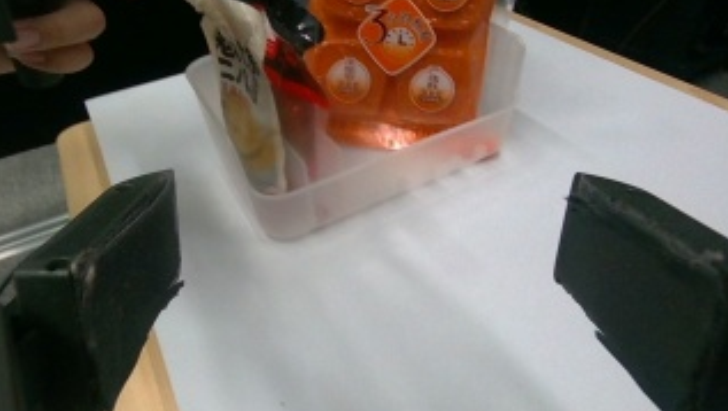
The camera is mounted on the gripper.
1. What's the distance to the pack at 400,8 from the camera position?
approx. 38.3 centimeters
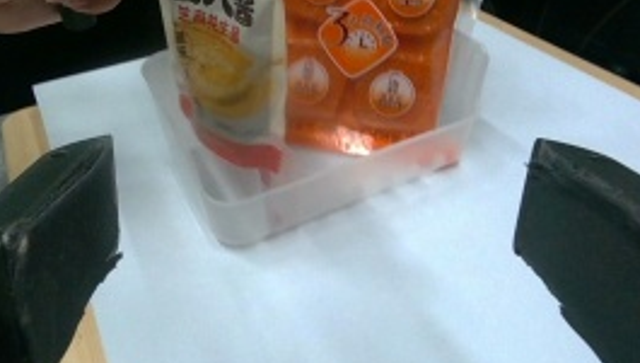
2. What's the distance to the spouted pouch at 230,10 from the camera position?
approx. 23.9 centimeters
